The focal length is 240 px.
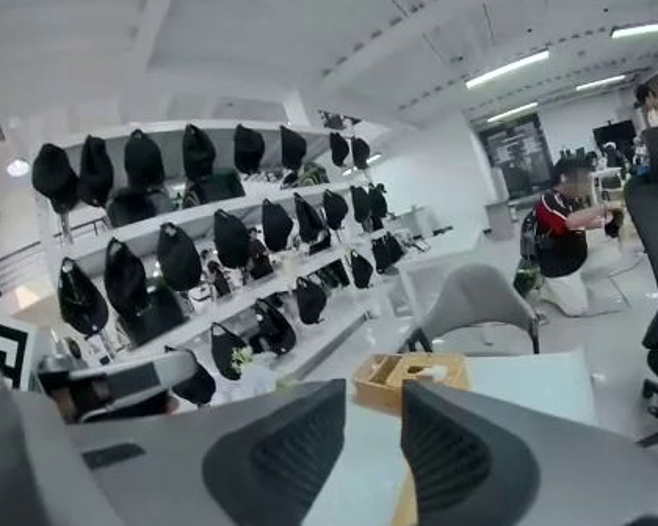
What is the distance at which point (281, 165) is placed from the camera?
2.00 metres

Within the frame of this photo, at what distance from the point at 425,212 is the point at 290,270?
4749 mm

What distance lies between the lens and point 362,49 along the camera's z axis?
1.99 meters

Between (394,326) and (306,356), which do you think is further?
(394,326)

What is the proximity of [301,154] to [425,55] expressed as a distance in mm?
2592

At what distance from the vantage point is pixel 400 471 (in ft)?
1.23

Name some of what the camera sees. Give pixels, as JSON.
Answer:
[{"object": "tan container", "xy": [404, 509]}]

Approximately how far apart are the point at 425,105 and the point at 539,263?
3.92 meters

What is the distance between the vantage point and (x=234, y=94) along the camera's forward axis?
1878 mm

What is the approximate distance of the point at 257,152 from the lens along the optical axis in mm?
1128

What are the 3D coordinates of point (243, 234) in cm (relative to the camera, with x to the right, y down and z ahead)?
(-36.0, -12.0, 99.1)

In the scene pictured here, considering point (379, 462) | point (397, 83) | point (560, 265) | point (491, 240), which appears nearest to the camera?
point (379, 462)

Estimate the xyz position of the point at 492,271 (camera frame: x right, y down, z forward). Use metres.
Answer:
(0.689, 0.037, 0.851)

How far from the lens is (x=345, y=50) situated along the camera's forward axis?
6.615 feet

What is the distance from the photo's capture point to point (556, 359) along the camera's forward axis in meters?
0.39

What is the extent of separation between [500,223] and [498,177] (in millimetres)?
867

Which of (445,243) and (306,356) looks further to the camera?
(445,243)

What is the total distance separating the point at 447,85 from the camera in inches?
123.80
